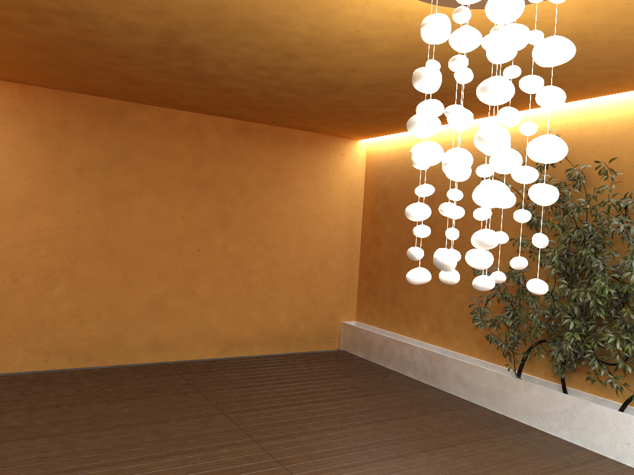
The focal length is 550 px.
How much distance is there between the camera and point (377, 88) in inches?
194

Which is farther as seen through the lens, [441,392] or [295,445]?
[441,392]

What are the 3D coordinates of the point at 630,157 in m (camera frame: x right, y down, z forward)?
(2.64, -0.68, 4.63)

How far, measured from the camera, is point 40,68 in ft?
16.4

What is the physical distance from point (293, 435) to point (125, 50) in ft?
11.0

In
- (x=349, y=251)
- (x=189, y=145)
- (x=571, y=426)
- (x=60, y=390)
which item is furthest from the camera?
(x=349, y=251)

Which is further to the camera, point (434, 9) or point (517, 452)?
point (517, 452)

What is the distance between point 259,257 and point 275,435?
3.02 metres

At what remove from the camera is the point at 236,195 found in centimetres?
692

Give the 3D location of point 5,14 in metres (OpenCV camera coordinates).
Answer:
(-2.08, -1.49, 3.66)

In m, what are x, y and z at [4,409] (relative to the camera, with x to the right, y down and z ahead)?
(-2.64, 1.45, 4.65)

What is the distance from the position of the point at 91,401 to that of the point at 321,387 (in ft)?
7.46

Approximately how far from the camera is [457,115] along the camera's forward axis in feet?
7.26

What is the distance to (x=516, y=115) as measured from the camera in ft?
8.47

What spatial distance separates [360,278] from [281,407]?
10.1 ft

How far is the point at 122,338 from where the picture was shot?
248 inches

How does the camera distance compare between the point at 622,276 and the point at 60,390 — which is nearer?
the point at 622,276

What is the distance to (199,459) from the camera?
12.8 ft

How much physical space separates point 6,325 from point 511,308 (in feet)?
16.6

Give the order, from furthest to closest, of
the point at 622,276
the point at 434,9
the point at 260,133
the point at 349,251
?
the point at 349,251 → the point at 260,133 → the point at 622,276 → the point at 434,9

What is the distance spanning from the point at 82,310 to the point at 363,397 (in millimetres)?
3200

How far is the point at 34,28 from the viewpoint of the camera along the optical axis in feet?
12.8

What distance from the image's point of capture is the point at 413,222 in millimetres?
6965
